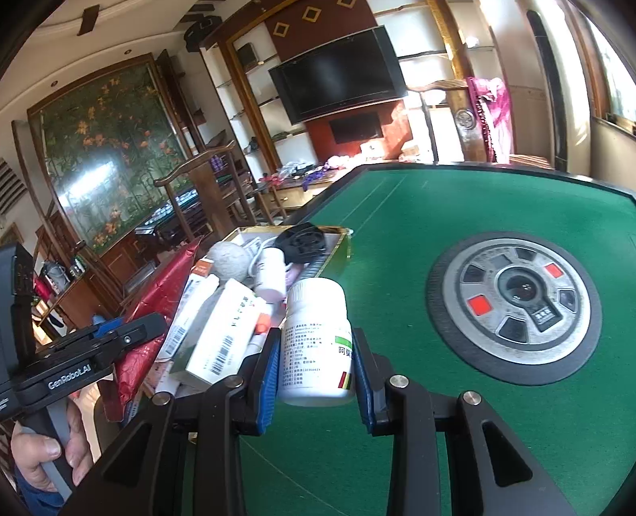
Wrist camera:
Query: If you measured from the camera, how much farther would the point at (223, 139) be than the point at (319, 115) in feet? Tell me briefly.
Result: 2.7 feet farther.
Query: what depth is the point at (309, 301) at
I need it in feet. Tell me briefly.
Result: Roughly 0.4 feet.
Query: Depth-wise, the point at (196, 76) or the point at (445, 135): which comes first? Tell me briefly.
Result: That would be the point at (445, 135).
Query: What is the distance between the camera and the point at (216, 74) in feet? Tell me briefly.
Result: The point at (216, 74) sits about 7.2 feet away.
Query: Quick one: depth of the point at (120, 386) in feet? Tell me briefly.
Result: Its depth is about 0.4 feet.
Query: Based on this photo, what's the distance between the point at (223, 139) and the point at (319, 115) in feet? Tell me briefly.
Result: Roughly 5.0 feet.
Query: The point at (309, 301) from the point at (120, 386), distance in feet? Tell me briefly.
Result: About 0.5 feet, straight-line.
